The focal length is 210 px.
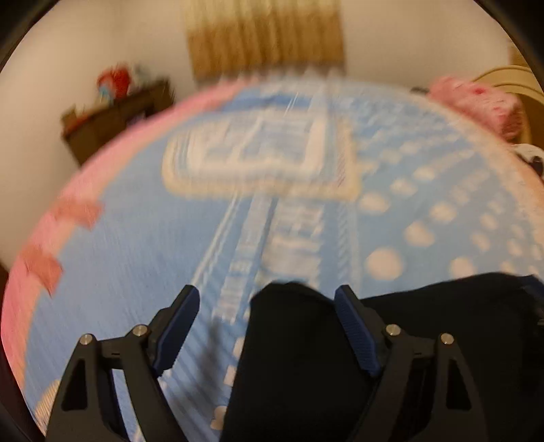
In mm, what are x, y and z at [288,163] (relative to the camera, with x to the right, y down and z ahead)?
(31, -95, 273)

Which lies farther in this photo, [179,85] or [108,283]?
[179,85]

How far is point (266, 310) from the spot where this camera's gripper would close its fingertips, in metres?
0.018

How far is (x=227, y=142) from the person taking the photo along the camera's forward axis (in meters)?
0.345

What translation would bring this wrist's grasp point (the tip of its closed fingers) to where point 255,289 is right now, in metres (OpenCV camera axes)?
(-0.007, 0.008, 0.024)

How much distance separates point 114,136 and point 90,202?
1544 mm

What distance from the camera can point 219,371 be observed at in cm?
11.4

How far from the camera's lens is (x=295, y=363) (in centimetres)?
10.0

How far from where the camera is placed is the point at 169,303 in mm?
155

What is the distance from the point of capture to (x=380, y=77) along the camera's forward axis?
4.411ft

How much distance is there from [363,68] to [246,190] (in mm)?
2077

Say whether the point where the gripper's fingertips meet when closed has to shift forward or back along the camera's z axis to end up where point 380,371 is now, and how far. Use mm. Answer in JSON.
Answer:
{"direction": "back", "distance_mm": 78}

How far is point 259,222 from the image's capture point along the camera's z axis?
20.6 centimetres

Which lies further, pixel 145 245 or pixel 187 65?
pixel 187 65

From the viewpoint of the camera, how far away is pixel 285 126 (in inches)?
14.32

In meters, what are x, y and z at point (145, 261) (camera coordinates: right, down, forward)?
(-0.126, 0.031, 0.190)

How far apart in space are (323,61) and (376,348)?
2.109 meters

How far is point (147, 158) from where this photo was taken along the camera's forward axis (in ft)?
1.109

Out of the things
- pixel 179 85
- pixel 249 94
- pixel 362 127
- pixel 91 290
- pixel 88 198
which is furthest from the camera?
pixel 179 85

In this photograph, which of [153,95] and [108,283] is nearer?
[108,283]

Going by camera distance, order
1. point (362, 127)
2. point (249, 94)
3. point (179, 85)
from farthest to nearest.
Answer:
point (179, 85)
point (249, 94)
point (362, 127)

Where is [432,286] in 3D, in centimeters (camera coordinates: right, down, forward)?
(13.8, 4.4, 12.6)

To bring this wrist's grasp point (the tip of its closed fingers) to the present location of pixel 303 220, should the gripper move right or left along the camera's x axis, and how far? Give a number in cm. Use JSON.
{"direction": "right", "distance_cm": 3.7}

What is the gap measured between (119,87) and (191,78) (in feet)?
2.663

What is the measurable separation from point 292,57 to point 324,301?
207.2 cm

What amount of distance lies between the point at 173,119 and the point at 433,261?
2.121 ft

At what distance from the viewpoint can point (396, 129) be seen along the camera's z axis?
13.08 inches
